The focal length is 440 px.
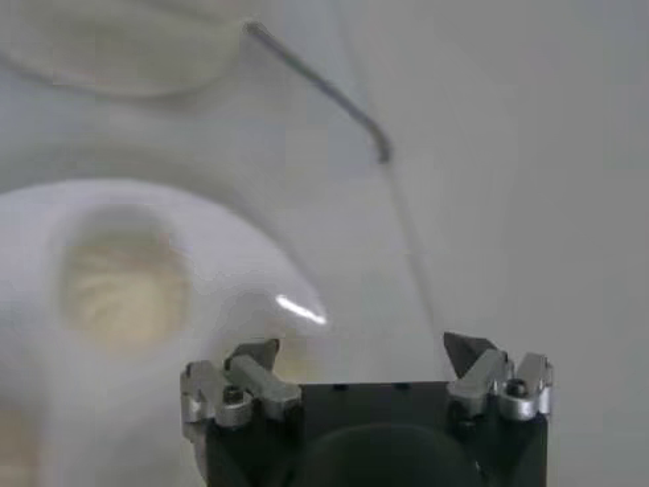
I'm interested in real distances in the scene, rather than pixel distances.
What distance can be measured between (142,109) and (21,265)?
0.182m

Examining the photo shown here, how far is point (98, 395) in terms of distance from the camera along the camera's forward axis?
28.7 centimetres

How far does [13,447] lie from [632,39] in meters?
0.594

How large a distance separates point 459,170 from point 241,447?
1.398ft

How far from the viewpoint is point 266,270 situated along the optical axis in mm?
387

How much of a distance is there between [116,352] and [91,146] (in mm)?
168

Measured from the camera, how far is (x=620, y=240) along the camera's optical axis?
15.95 inches

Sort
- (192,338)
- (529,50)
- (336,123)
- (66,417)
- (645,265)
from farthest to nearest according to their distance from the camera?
(336,123) → (529,50) → (645,265) → (192,338) → (66,417)

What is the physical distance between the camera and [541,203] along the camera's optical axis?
1.453 feet

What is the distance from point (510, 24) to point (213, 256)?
0.404m

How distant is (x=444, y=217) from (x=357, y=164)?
13.6 cm

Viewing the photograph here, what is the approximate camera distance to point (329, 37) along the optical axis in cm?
55.9

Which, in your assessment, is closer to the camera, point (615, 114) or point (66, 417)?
point (66, 417)

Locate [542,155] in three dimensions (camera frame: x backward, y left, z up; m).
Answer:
(-0.447, -0.231, 0.093)

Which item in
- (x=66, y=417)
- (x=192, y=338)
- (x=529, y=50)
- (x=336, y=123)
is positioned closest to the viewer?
(x=66, y=417)

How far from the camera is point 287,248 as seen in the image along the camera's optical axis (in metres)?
0.440

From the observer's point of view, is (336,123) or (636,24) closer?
(636,24)

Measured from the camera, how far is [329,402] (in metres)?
0.153

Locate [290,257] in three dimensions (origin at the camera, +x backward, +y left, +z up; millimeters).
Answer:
(-436, 33, -14)

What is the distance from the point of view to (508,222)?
45.8cm

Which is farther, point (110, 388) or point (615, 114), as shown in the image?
point (615, 114)

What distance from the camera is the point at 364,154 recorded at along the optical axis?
22.85 inches

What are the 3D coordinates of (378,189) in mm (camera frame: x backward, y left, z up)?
(-569, -72, 70)
